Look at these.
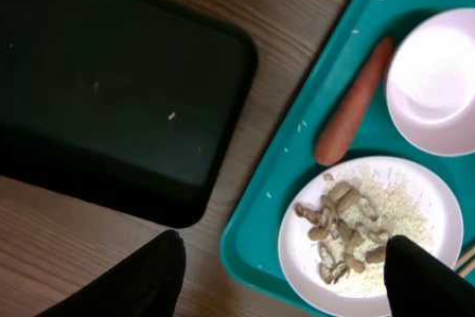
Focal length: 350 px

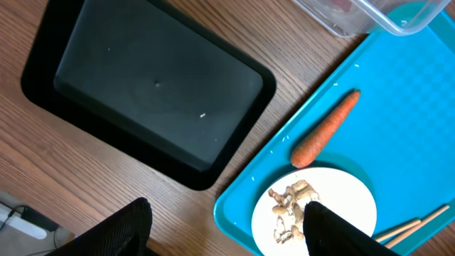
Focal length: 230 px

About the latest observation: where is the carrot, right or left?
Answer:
Right.
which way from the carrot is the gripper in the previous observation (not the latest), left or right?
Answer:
Left.
